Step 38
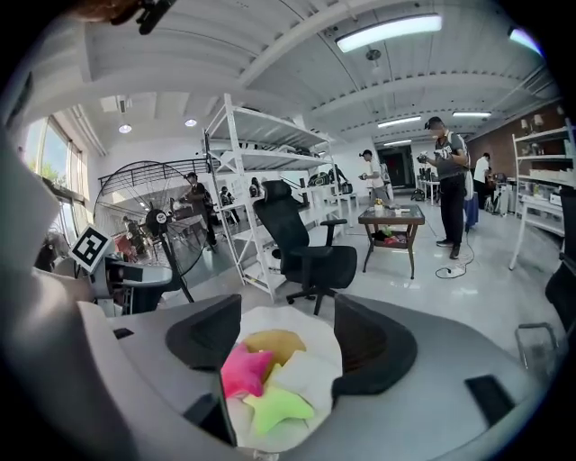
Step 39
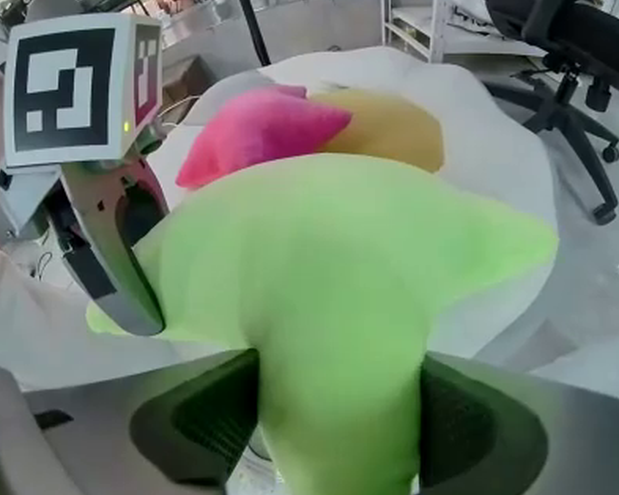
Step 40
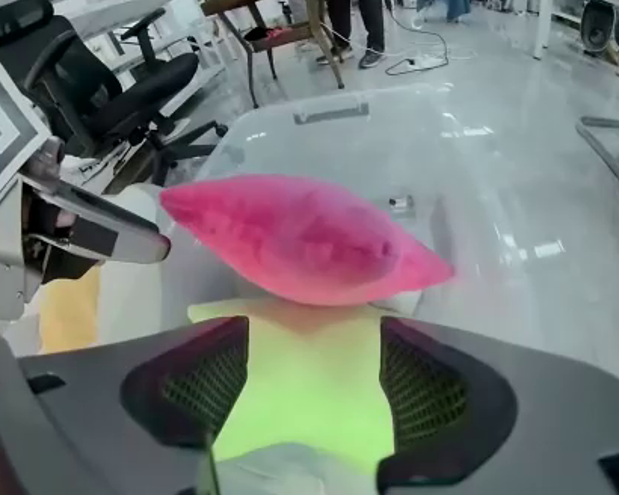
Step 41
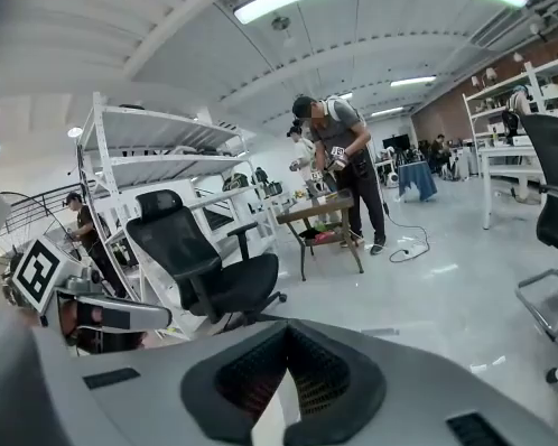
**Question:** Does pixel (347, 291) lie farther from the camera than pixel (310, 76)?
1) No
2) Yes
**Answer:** 1

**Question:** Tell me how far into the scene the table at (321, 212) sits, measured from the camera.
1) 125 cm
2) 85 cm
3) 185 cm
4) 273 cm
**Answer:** 1

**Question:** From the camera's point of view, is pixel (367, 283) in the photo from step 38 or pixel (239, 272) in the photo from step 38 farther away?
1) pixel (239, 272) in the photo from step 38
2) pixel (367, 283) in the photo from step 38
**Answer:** 1

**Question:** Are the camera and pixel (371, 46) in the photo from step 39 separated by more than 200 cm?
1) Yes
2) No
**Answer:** 2

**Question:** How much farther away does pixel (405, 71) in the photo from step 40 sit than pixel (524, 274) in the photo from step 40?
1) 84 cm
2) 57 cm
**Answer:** 1

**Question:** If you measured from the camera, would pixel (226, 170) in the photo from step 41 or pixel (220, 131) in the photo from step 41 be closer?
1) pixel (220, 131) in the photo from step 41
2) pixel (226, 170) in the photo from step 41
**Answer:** 1

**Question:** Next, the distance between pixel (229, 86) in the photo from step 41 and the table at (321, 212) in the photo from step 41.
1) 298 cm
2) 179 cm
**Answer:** 1

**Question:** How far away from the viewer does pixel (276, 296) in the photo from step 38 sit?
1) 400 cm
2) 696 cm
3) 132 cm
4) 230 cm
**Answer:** 3

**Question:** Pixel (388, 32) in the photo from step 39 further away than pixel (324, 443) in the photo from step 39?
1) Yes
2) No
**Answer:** 1

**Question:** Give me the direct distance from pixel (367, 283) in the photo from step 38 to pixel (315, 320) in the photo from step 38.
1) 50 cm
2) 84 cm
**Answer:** 2

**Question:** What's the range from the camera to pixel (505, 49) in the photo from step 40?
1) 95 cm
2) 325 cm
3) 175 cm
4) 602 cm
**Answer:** 1

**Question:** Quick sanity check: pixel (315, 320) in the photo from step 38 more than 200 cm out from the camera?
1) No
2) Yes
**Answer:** 1

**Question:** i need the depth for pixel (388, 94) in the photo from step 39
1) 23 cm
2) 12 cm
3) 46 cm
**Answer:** 3

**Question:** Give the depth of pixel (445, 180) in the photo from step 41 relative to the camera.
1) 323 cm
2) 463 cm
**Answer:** 1

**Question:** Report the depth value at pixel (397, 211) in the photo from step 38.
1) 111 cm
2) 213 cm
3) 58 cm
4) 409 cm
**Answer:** 1

